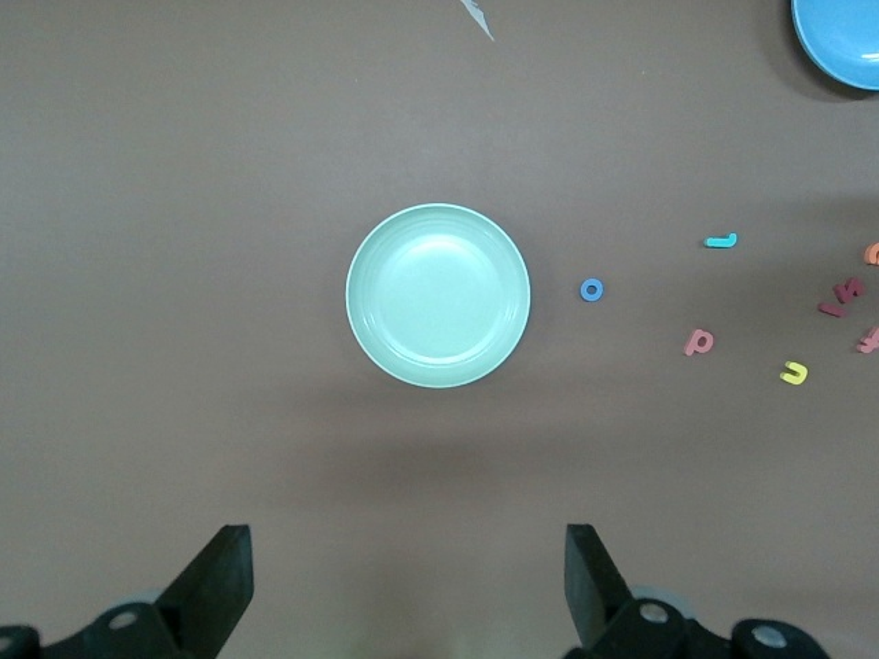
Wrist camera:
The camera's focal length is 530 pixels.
- In this wrist-cam shot, should you move up or down to point straight at the green plate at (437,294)?
- Up.
- What lateral correction lines the TCP up with the green plate?
- Right by 0.3 centimeters.
- How far is the green plate beyond where the jaws currently end, along the gripper axis?
- 42.8 centimeters.
